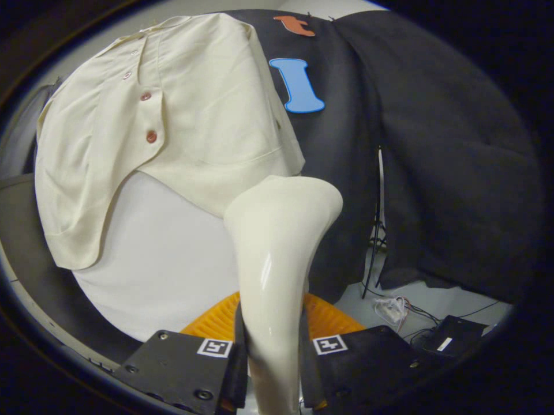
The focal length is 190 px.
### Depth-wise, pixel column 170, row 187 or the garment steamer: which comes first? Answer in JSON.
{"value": "garment steamer"}

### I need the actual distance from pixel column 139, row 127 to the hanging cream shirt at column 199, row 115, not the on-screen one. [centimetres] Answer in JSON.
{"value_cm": 7.7}

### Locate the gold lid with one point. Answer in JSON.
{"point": null}

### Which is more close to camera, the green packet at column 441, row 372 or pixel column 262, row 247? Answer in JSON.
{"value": null}

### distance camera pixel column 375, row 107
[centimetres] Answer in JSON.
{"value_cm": 66.8}

